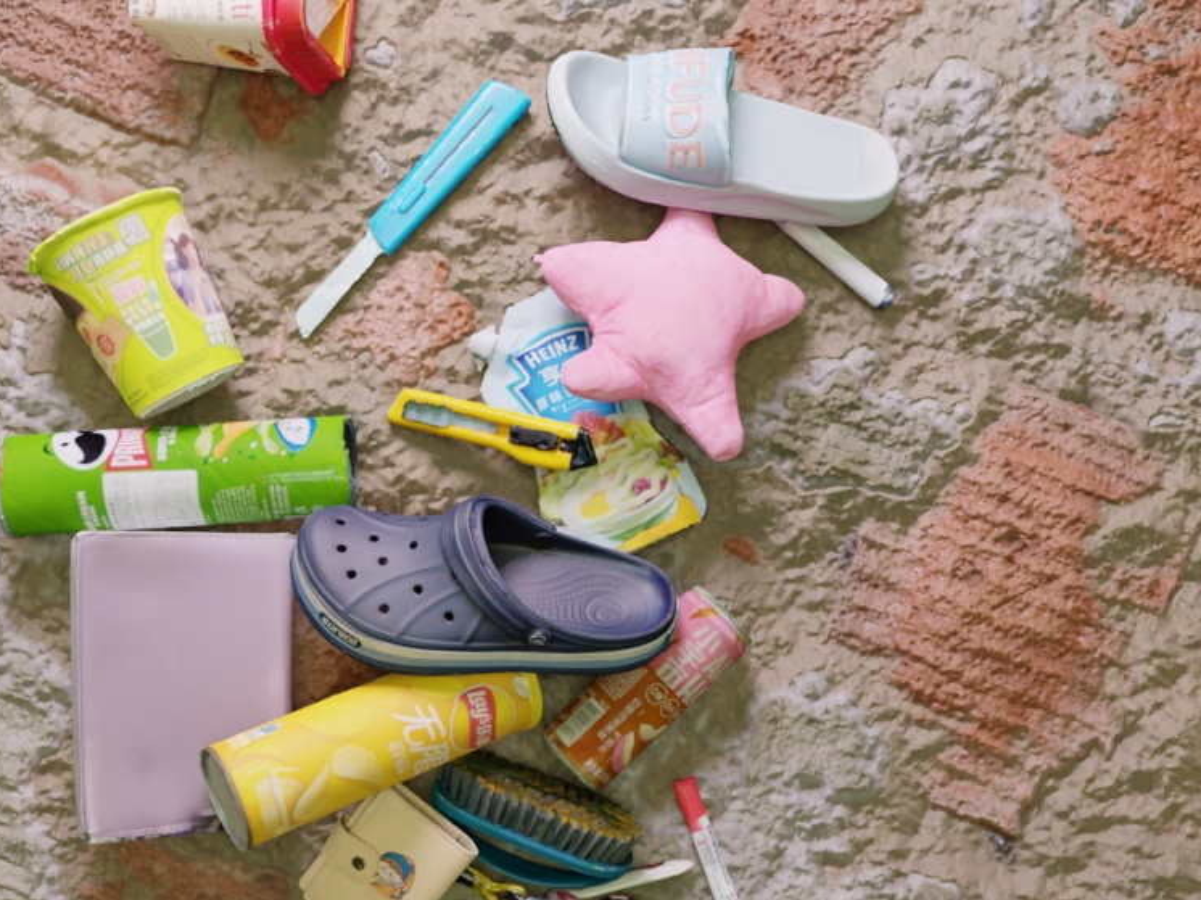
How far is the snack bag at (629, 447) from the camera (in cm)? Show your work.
Edges: (506, 308), (673, 533)
Actual size parallel to the image plane: about 19.1 cm
Size in the image = sqrt((673 - 506)^2 + (533 - 308)^2) = 280 px
Focal length: about 1480 px
Distance = focal length * actual size / size in the image = 1480 * 19.1 / 280 = 101.0 cm
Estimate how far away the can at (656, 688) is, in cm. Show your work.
Edges: (566, 764), (725, 609)
Actual size parallel to the image plane: about 14.9 cm
Size in the image = sqrt((725 - 566)^2 + (764 - 609)^2) = 222 px
Distance = focal length * actual size / size in the image = 1480 * 14.9 / 222 = 99.3 cm
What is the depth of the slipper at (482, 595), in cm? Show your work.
Edges: (292, 587), (674, 587)
Actual size parallel to the image plane: about 24.1 cm
Size in the image = 674 - 292 = 382 px
Distance = focal length * actual size / size in the image = 1480 * 24.1 / 382 = 93.4 cm
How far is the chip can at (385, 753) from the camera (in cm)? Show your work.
Edges: (214, 808), (538, 677)
Actual size parallel to the image plane: about 22.3 cm
Size in the image = sqrt((538 - 214)^2 + (808 - 677)^2) = 349 px
Distance = focal length * actual size / size in the image = 1480 * 22.3 / 349 = 94.6 cm
